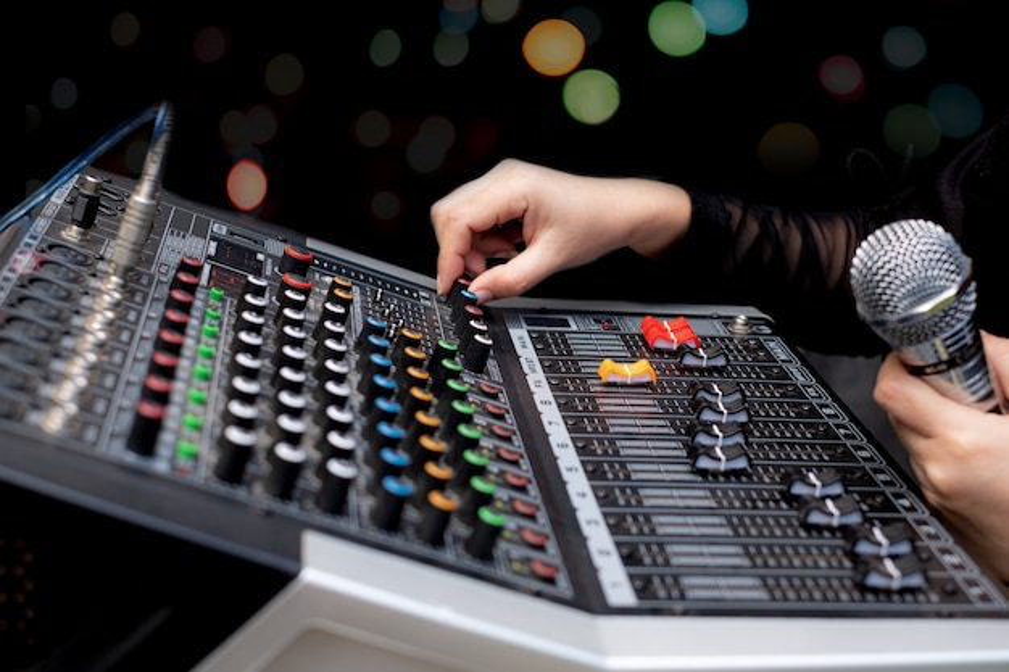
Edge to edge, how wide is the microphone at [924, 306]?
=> 4.5 centimeters or so.
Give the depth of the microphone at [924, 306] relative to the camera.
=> The depth is 63.3 centimeters.
